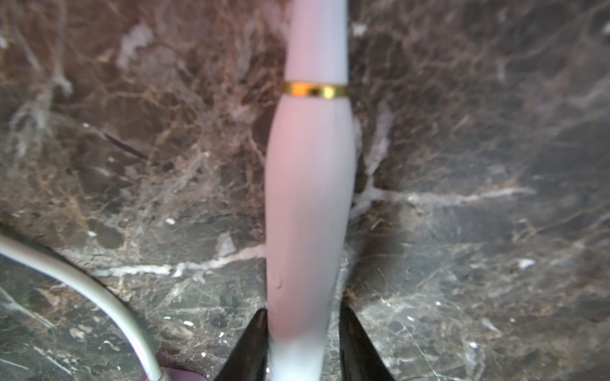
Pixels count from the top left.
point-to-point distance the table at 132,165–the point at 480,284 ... 13.6cm
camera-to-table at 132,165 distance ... 8.0cm
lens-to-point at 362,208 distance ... 7.3cm
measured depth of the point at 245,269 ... 9.4cm
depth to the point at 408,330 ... 9.6cm
